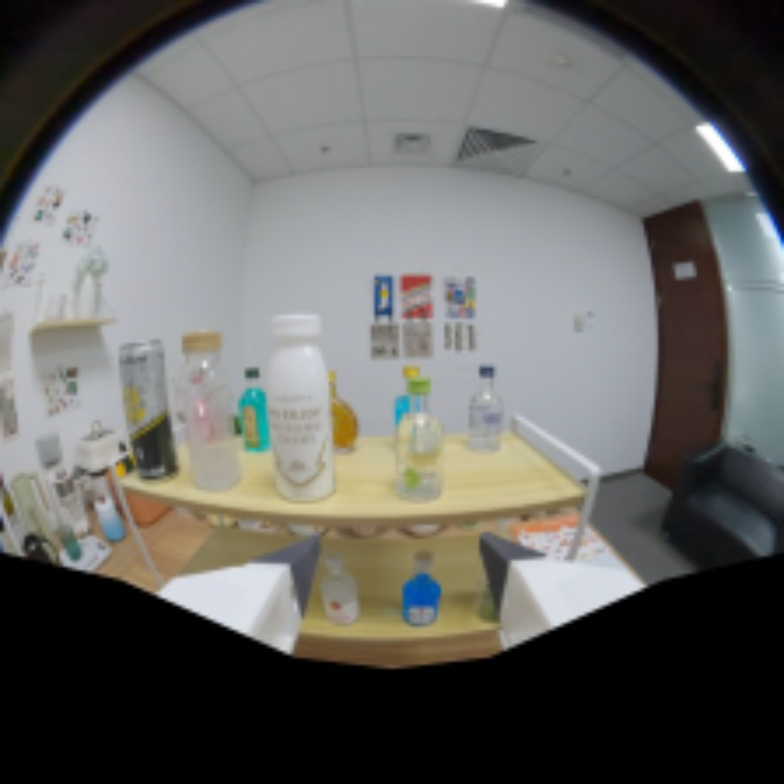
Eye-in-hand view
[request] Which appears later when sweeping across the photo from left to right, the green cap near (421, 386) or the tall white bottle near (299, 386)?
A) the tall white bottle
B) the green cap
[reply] B
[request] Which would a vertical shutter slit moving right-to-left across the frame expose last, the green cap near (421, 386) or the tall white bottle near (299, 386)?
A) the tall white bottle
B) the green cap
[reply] A
